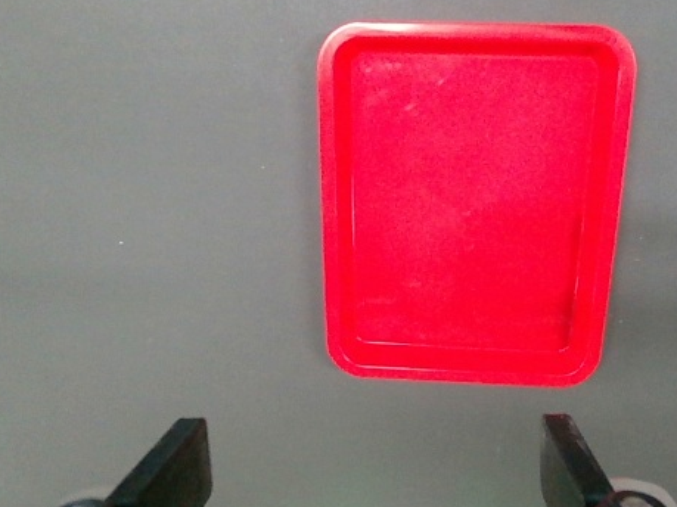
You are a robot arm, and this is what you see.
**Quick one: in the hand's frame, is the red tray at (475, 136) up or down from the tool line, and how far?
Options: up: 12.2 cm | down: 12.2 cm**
up: 12.2 cm

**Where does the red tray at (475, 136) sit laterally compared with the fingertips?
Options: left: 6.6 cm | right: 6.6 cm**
right: 6.6 cm

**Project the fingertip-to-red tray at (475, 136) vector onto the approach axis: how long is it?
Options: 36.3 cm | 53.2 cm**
36.3 cm

